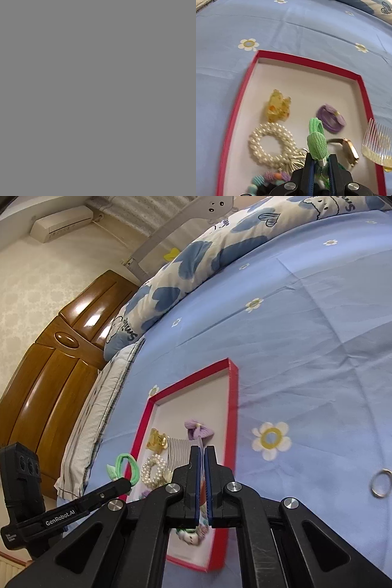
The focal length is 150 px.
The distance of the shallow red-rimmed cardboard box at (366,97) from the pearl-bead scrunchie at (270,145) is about 190 mm.
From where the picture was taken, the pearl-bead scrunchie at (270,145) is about 187 mm away.
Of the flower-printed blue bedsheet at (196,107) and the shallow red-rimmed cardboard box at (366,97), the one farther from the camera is the shallow red-rimmed cardboard box.
